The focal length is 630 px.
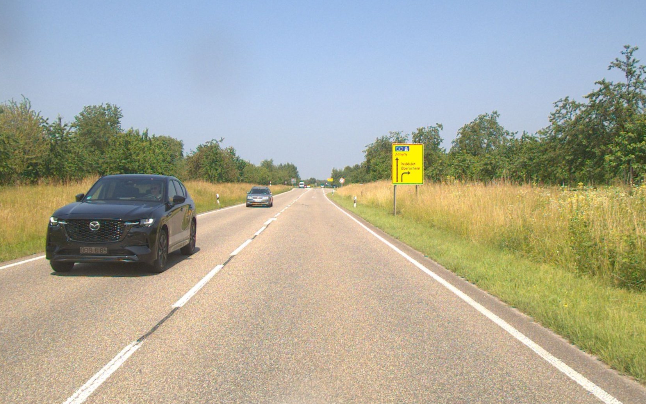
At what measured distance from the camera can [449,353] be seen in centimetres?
602

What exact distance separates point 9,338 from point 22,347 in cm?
43

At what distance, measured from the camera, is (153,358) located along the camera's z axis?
18.6 feet

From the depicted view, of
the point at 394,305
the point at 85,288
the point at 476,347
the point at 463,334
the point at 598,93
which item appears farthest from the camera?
the point at 598,93

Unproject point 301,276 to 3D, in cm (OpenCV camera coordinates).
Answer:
(-37, 122, 1087)

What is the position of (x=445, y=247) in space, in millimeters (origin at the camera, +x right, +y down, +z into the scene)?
(2818, 1005, 14547)

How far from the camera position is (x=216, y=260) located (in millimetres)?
13047

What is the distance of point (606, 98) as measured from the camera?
38.6m

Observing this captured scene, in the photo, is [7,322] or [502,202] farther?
[502,202]

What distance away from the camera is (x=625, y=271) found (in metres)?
9.48

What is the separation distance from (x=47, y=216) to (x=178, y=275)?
11.9m

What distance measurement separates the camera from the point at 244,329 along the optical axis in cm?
690

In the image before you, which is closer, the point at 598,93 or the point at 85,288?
the point at 85,288

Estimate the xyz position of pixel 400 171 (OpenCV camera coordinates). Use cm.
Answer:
(420, -156, 3412)

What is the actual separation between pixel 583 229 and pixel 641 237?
6.84 feet

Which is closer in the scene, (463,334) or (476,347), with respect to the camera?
(476,347)

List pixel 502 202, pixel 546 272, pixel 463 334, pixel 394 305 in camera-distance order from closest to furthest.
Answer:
pixel 463 334
pixel 394 305
pixel 546 272
pixel 502 202

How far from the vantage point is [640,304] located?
789cm

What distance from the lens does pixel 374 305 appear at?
27.4ft

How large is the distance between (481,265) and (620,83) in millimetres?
31599

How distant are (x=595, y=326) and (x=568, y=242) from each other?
6.32m

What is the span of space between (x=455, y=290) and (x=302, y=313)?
9.56 feet

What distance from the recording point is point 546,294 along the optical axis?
821 centimetres
